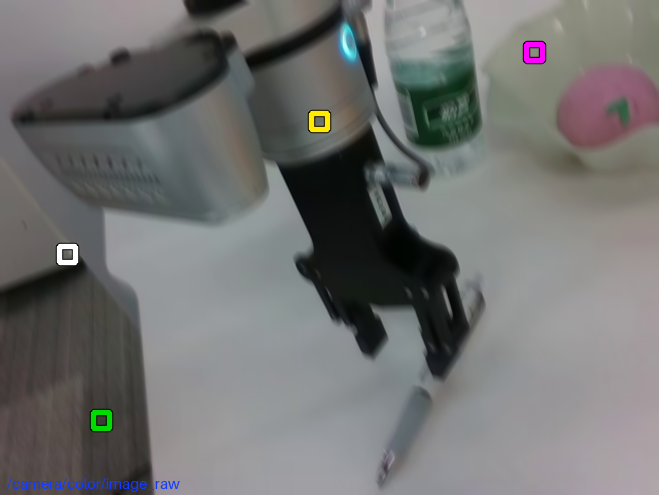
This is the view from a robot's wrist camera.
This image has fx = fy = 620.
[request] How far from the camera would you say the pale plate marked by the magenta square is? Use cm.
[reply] About 50.6 centimeters.
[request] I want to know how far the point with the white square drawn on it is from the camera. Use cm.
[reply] About 179.5 centimeters.
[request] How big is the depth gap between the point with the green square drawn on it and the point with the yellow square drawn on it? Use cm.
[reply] About 118.3 centimeters.
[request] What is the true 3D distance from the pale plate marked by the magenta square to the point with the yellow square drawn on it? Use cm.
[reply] About 35.4 centimeters.
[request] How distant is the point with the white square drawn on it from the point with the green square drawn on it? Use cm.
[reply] About 59.4 centimeters.
